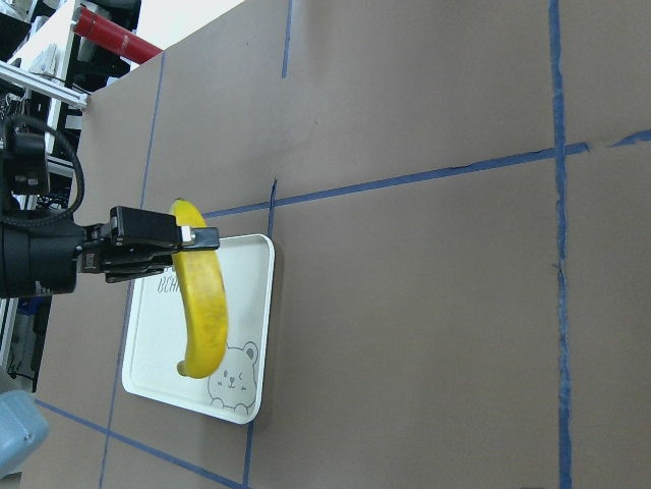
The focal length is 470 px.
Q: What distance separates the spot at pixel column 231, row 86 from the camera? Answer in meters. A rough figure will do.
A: 0.83 meters.
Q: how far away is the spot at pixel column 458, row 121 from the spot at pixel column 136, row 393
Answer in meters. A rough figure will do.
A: 0.70 meters.
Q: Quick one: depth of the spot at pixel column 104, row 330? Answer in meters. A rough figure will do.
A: 0.98 meters.
